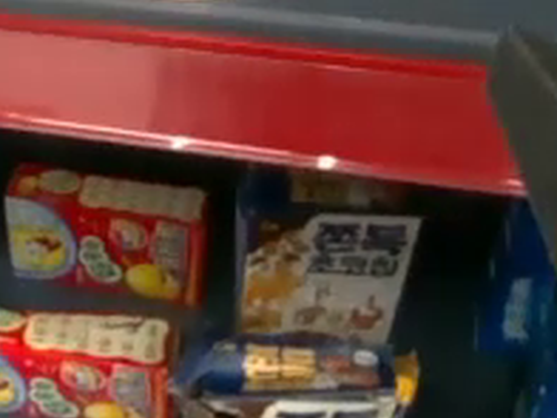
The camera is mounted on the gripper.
| spatial distance the spot at pixel x=134, y=408 to the spot at pixel x=61, y=308 (m) | 0.125 |
| more distant of the spot at pixel x=134, y=408 / the spot at pixel x=49, y=120 | spot at pixel x=134, y=408 |
| true distance the spot at pixel x=49, y=120 to the spot at pixel x=157, y=174 (m) | 0.384 |
| sensor-to-spot at pixel x=294, y=342 distance (m) | 0.544 |
| the spot at pixel x=61, y=308 z-depth (m) | 0.717 |
| straight-line distance the spot at pixel x=319, y=228 to the spot at pixel x=365, y=405 (m) | 0.131 |
